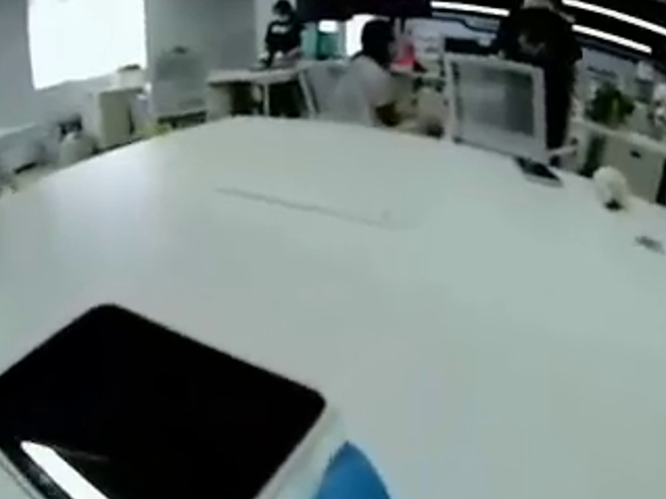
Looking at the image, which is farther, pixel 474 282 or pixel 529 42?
pixel 529 42

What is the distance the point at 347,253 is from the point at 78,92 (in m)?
5.396

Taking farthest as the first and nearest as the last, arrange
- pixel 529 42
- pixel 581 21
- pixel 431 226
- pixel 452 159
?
pixel 581 21 → pixel 529 42 → pixel 452 159 → pixel 431 226

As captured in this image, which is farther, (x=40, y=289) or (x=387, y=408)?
(x=40, y=289)

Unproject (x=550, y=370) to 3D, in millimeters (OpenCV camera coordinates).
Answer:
(171, 86, 305)

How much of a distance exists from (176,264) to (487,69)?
1637mm

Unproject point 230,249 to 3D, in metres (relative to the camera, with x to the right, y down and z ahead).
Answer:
(-0.108, -0.001, 0.460)

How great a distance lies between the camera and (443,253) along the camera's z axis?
475 mm

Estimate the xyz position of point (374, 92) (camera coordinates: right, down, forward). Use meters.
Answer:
(0.215, -0.785, 2.102)

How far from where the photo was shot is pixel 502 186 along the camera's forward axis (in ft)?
2.464

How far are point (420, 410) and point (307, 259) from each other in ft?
0.714

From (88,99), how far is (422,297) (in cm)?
520.8

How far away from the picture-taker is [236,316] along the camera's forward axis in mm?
347

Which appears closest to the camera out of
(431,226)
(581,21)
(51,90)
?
(431,226)

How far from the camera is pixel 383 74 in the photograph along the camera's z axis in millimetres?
2148

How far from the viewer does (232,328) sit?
0.332 metres

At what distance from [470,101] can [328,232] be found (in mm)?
1546

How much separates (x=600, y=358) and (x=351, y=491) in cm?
26.6

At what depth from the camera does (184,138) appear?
104.4 cm

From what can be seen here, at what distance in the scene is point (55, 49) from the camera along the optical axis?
4097 mm

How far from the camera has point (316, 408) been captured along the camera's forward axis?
25.2 centimetres

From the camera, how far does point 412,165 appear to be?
0.819 meters
